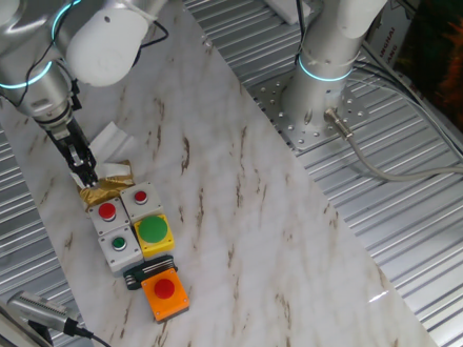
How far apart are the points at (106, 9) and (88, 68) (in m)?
0.082
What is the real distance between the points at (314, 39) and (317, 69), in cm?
7.5
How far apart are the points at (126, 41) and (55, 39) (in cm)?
11.0
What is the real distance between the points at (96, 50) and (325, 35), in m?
0.535
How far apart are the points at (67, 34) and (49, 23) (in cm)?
4.9
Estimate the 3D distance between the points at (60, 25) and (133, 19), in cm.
10.7
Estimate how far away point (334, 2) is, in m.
0.913
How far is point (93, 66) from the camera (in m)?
0.667
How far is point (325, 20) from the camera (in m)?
0.969
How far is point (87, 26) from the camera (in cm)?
64.3
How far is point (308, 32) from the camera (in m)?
1.033
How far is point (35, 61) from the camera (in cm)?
74.6
